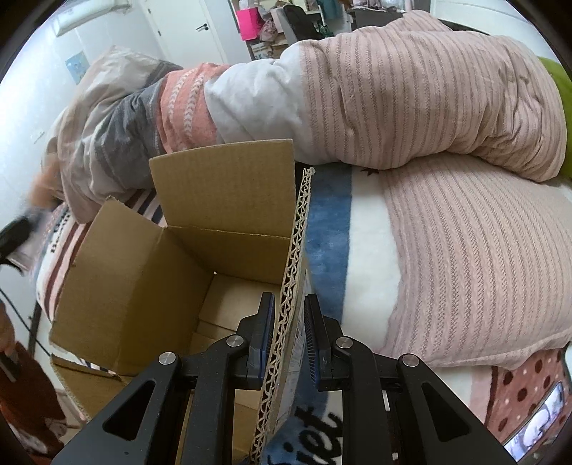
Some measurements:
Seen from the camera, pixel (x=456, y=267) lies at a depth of 5.5 inches.
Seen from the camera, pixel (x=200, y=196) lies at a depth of 6.2 inches.
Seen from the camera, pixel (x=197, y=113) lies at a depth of 10.5 inches.
